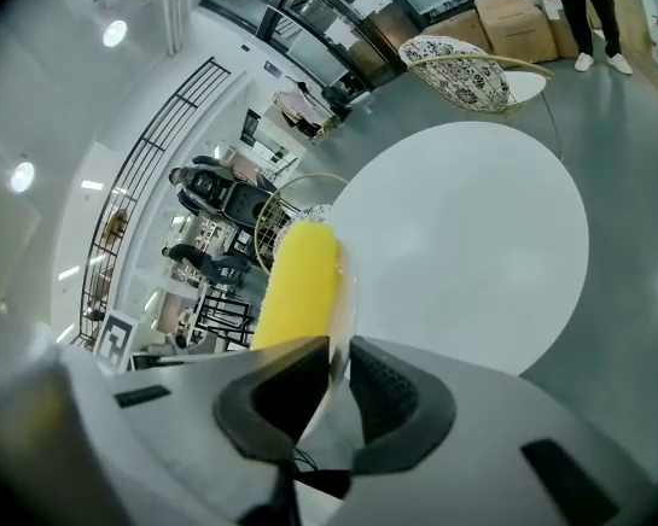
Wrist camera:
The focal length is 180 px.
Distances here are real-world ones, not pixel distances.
the spot at pixel column 221, row 105 ↔ the spot at pixel column 361, row 275 distance ... 5.24 metres.
range to the spot at pixel column 326, row 118 ... 3.36 metres.
the spot at pixel column 221, row 105 camera distance ... 3.07 metres.
the spot at pixel column 326, row 118–the spot at pixel column 316, row 122 distance ... 0.25 metres.
straight-line distance the spot at pixel column 467, row 255 to the spot at pixel column 233, row 305 ... 3.15 metres.
nearer item, the spot at pixel column 316, row 122 vs the spot at pixel column 361, row 275 ... The spot at pixel column 361, row 275.
front-most of the spot at pixel column 319, row 281, the spot at pixel column 233, row 305 ... The spot at pixel column 319, row 281.
